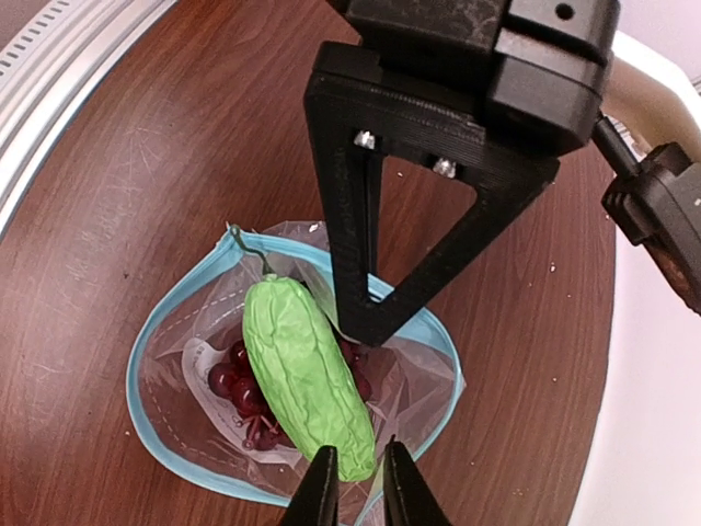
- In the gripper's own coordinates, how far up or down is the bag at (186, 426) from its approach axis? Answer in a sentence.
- For the arm to point straight at the bag at (186, 426), its up/down shift in the gripper's own frame is 10.6 centimetres down.
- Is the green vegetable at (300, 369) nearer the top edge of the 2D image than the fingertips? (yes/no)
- Yes.
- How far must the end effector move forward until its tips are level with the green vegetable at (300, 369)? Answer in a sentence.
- The remaining forward travel before the fingers are even with the green vegetable at (300, 369) is 3.8 centimetres.
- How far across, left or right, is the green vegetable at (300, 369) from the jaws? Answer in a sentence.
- To be in line with the green vegetable at (300, 369), the fingertips should slide 2.1 centimetres to the left.
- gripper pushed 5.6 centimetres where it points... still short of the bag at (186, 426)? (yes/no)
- Yes.
